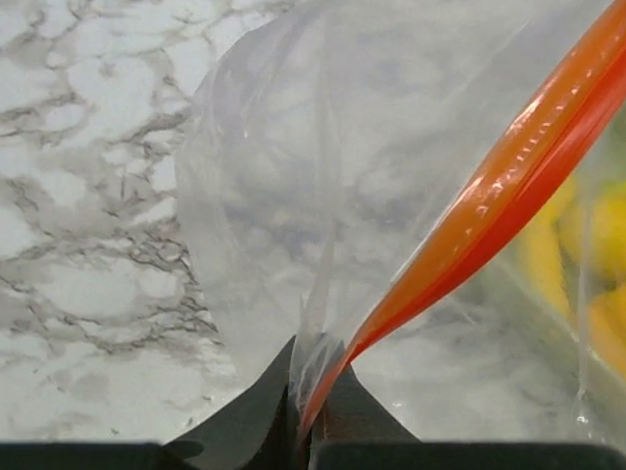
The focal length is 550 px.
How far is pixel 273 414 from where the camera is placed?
0.285 feet

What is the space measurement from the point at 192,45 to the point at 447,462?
1.798ft

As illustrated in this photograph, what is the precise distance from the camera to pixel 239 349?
408 mm

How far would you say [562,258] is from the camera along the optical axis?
38.7cm

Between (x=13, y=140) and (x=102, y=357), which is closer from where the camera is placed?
(x=102, y=357)

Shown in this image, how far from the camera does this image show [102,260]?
0.448m

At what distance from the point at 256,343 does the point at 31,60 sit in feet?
1.157

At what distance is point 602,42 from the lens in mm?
82

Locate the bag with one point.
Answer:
(348,146)

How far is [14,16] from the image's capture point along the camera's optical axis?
558 mm

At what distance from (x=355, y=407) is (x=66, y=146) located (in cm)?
47.3

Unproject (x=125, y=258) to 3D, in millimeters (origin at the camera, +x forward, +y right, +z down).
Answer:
(448, -151, 19)

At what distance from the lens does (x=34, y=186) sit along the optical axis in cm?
47.9

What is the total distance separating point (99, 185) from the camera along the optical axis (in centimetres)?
47.6

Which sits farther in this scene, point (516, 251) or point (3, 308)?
point (3, 308)

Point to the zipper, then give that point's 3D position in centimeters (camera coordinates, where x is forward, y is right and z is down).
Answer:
(516,174), at (8.2, 3.1, -0.9)

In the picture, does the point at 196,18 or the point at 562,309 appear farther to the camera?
the point at 196,18

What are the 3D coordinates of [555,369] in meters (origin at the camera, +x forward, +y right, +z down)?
(0.391, 0.180, 0.100)

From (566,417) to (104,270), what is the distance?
37.1 cm
